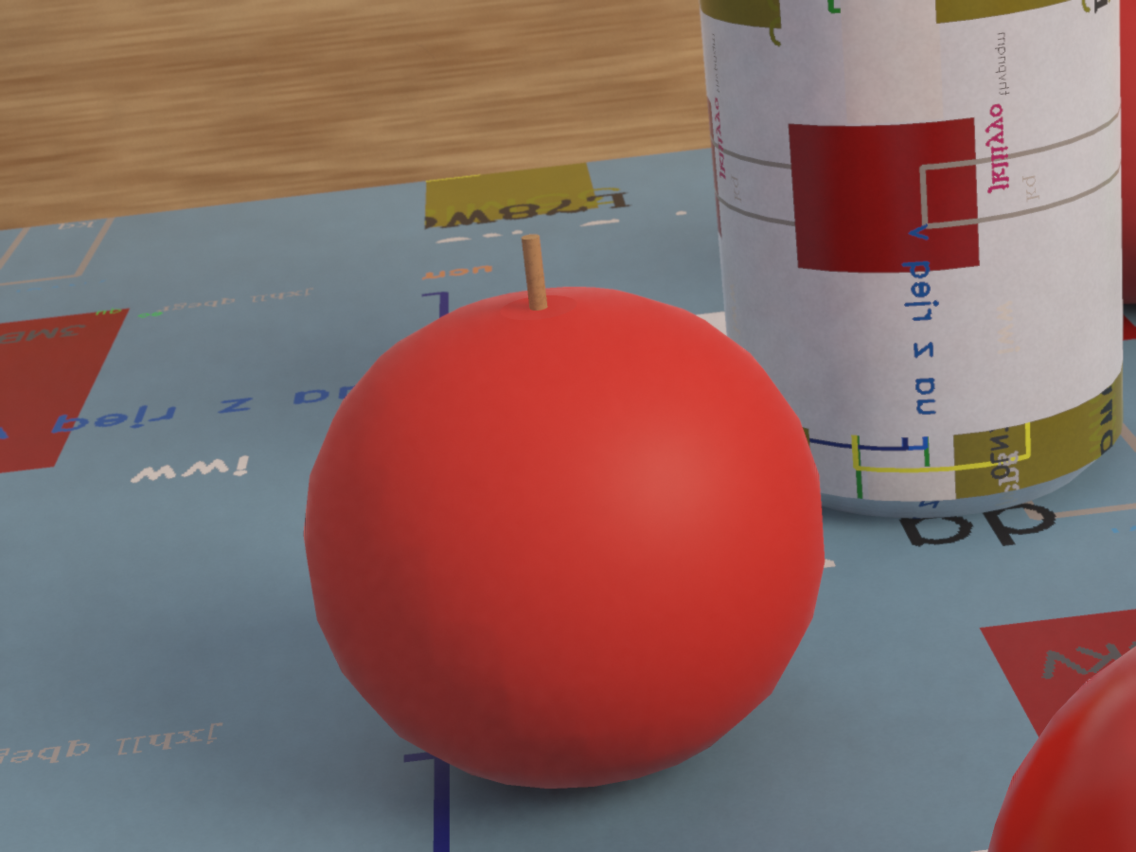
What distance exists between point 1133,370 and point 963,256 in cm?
9.8

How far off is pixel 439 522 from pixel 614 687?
3.1 centimetres

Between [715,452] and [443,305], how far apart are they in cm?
26.2

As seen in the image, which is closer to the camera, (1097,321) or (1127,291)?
(1097,321)

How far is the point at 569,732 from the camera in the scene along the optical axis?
270mm

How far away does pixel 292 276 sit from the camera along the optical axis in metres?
0.562

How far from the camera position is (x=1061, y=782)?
184 millimetres

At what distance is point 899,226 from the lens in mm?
347

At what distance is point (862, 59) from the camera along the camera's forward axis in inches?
13.30

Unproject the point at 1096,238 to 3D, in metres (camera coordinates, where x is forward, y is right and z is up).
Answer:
(0.359, 0.092, 0.033)

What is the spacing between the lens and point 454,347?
279 millimetres

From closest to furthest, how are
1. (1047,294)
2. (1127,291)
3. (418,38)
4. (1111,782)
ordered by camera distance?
(1111,782) < (1047,294) < (1127,291) < (418,38)

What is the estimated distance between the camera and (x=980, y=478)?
36.2 cm

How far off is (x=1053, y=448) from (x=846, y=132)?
0.228ft

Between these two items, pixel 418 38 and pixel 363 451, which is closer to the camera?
pixel 363 451

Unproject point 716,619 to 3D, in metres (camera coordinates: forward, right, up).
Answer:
(0.267, 0.019, -0.025)

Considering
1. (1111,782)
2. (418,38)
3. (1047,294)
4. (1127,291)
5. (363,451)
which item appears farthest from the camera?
(418,38)

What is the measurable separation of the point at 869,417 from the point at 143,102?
1.479ft

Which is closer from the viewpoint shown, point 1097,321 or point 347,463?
point 347,463

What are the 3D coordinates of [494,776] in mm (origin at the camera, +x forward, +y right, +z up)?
(284, -10, -48)

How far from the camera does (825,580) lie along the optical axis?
13.88 inches

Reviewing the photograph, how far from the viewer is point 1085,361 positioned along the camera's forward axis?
0.365 meters

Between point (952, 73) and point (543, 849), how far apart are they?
0.144m
